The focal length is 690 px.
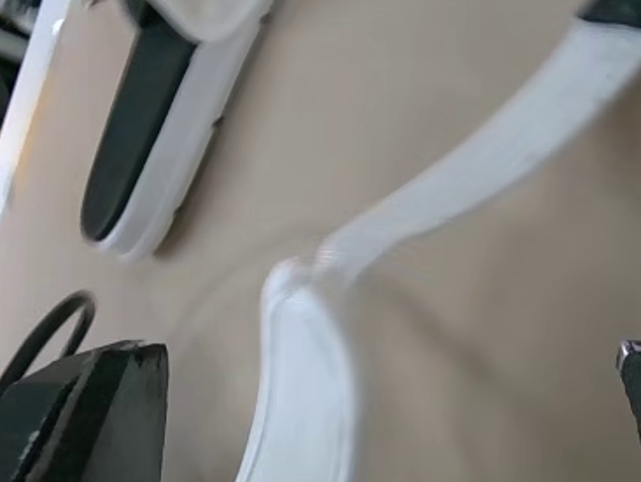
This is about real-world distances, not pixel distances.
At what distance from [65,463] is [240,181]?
24.7 cm

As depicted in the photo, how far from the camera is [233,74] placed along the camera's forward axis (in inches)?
12.35

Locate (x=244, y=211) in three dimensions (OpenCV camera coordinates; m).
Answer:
(-0.033, -0.012, 0.298)

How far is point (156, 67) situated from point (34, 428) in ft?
0.90

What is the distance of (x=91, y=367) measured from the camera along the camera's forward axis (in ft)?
0.26

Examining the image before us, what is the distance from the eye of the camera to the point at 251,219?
29.1 cm

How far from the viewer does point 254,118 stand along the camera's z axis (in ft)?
1.01

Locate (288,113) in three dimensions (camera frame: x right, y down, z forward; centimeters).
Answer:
(-1.3, -5.2, 28.9)

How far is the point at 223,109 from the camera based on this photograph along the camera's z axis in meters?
0.33

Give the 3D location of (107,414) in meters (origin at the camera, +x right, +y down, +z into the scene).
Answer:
(-0.023, 0.018, 0.072)

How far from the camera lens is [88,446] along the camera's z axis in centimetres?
6.6

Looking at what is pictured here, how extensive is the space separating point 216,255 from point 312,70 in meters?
0.09

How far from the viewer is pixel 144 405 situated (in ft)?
0.29

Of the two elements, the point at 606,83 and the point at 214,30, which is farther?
the point at 214,30

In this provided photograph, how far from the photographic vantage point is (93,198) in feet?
1.11

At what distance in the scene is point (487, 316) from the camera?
177 millimetres

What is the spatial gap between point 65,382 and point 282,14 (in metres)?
0.26

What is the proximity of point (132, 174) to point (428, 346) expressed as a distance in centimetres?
17.7

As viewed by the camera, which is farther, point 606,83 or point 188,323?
point 188,323

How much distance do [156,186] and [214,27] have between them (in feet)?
0.24
